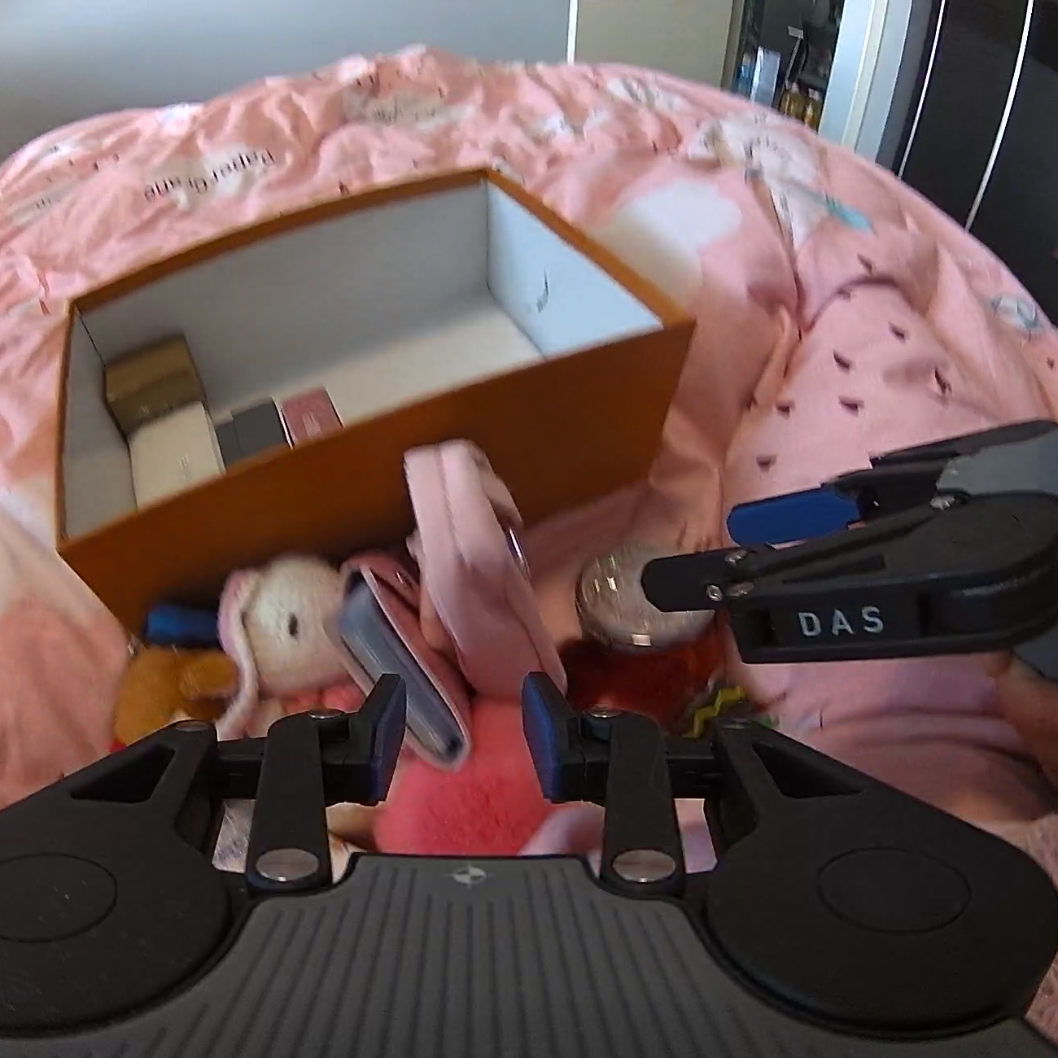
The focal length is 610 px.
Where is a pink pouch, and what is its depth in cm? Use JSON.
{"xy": [479, 571], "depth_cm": 19.6}
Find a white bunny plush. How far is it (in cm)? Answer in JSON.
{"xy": [284, 627], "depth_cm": 22.2}
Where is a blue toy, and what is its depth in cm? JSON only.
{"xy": [179, 623], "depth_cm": 22.5}
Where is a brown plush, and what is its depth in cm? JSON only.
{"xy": [172, 691], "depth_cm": 20.7}
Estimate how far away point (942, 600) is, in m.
0.093
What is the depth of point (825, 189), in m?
0.508
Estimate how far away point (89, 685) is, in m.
0.245
